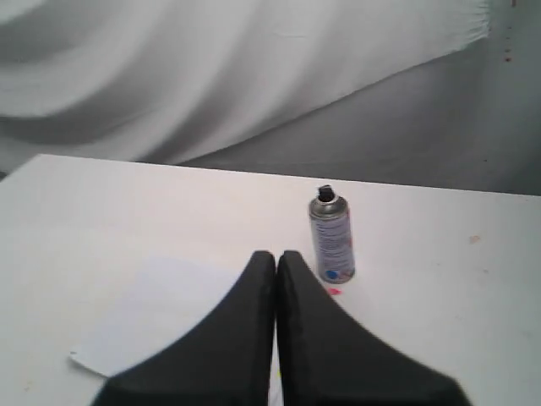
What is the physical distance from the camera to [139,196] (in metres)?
0.948

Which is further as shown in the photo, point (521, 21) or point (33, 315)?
point (521, 21)

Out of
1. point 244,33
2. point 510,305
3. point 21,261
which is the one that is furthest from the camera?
point 244,33

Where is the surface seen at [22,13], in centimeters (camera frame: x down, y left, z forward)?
(-48.3, 69.1, 117.2)

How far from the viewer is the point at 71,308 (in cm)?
69.8

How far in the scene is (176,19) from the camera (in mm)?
1048

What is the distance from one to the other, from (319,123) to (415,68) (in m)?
0.275

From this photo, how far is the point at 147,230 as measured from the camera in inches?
32.97

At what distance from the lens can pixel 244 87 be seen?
1.103 metres

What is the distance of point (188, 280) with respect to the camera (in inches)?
27.76

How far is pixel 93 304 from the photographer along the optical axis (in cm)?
69.9

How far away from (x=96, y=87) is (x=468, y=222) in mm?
1067

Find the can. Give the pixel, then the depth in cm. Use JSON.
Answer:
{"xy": [331, 238], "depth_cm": 59.7}

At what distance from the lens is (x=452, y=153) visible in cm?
105.4

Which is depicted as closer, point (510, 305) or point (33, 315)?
point (510, 305)

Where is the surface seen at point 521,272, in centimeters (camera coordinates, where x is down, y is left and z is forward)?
(12.6, -36.6, 61.3)

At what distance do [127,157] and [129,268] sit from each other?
69.1 cm

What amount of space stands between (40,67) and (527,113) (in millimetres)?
1344
